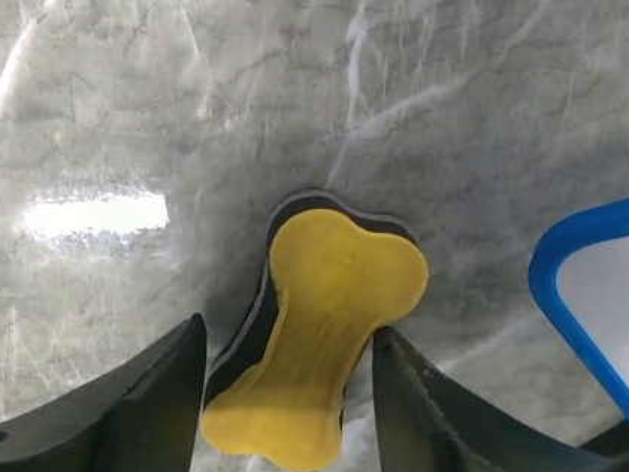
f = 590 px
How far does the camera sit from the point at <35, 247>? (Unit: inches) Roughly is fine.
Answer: About 6 inches.
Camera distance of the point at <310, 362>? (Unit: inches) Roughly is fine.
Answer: About 6 inches.
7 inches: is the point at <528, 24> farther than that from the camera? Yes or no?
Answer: No.
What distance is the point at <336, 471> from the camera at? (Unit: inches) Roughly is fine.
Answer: About 7 inches.
